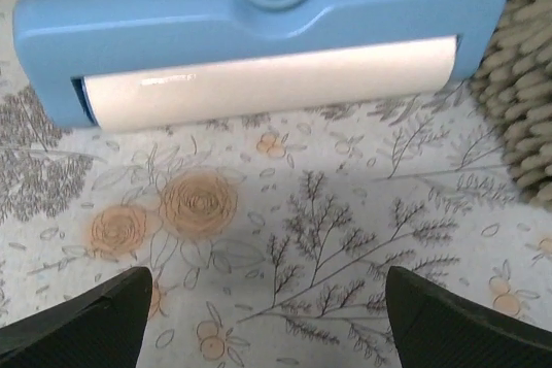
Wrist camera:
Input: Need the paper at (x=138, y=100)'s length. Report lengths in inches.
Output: approx. 7.2 inches
